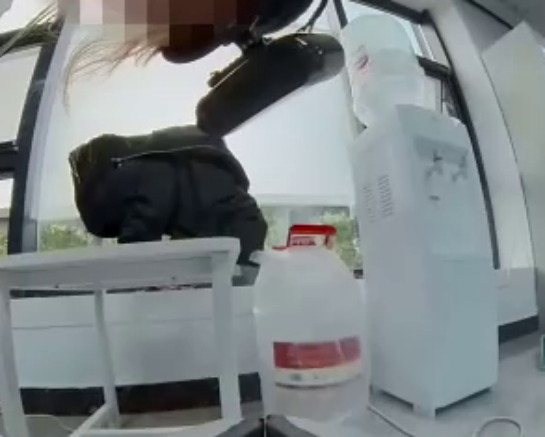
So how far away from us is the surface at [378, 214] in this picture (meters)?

0.829 m.

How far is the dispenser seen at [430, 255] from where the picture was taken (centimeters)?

65.8 cm.

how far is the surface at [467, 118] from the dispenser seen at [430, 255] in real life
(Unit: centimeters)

188.1 cm.

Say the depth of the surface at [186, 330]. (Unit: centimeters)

81.4 cm.

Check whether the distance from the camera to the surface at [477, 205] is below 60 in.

Yep.

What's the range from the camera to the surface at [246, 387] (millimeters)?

798 mm.

